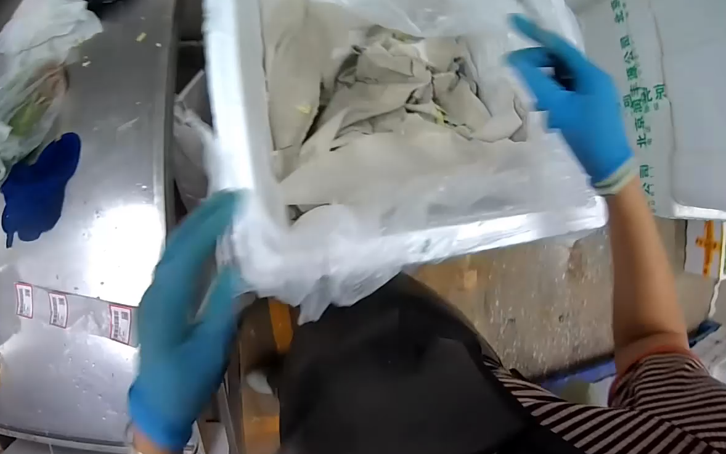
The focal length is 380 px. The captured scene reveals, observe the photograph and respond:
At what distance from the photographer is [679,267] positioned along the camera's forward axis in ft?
5.43

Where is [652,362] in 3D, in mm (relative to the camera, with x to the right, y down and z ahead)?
(232, 100, 223)

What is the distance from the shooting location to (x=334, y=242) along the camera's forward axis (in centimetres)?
34.8

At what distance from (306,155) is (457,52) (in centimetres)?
32.6

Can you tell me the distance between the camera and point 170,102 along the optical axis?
0.59 m

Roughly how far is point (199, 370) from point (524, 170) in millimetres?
393

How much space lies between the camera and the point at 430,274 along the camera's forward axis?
4.794 ft

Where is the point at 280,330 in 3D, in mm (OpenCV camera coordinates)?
(-314, 386, 1375)

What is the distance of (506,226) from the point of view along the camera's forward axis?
1.269ft

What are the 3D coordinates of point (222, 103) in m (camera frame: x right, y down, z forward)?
(-0.138, -0.125, 0.344)

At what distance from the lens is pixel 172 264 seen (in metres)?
0.23

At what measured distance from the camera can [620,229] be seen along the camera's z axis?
29.0 cm

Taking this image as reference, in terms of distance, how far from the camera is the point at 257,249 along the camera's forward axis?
35.4cm

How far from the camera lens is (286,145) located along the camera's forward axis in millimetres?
609
